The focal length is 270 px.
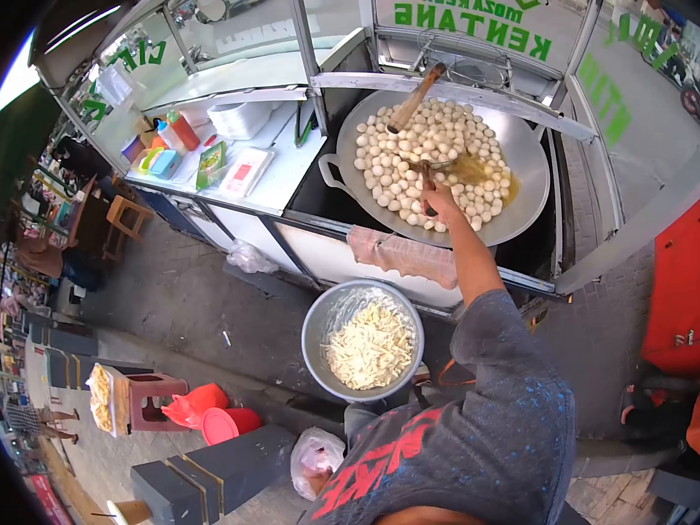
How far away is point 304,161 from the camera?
2.627ft

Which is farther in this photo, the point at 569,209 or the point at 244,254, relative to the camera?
the point at 244,254

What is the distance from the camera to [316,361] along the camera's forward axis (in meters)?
0.993

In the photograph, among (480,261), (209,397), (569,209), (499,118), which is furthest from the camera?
(209,397)

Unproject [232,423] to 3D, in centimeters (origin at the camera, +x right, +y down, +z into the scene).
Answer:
(-56.7, 74.1, 100.3)

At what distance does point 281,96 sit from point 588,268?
924 mm

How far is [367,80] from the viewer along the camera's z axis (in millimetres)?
573

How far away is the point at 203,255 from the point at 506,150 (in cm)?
215.9

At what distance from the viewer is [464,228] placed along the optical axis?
49.0cm

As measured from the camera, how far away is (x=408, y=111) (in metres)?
0.495

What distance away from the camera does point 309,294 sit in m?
1.215

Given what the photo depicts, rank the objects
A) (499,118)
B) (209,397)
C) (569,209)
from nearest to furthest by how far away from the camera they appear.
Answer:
(569,209), (499,118), (209,397)

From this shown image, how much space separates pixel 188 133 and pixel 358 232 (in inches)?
34.38

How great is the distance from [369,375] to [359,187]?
0.651 meters

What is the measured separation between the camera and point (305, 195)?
820 mm

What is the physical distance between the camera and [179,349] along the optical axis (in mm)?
1783

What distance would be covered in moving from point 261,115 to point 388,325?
3.063 feet

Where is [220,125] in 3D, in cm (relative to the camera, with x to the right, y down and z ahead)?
(-48.0, -49.3, 80.2)

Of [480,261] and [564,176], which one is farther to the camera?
[564,176]

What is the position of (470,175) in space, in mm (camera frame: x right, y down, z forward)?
(405, -299, 814)

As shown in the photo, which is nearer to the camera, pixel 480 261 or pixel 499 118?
pixel 480 261

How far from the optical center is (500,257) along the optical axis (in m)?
1.084

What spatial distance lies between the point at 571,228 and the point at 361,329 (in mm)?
822
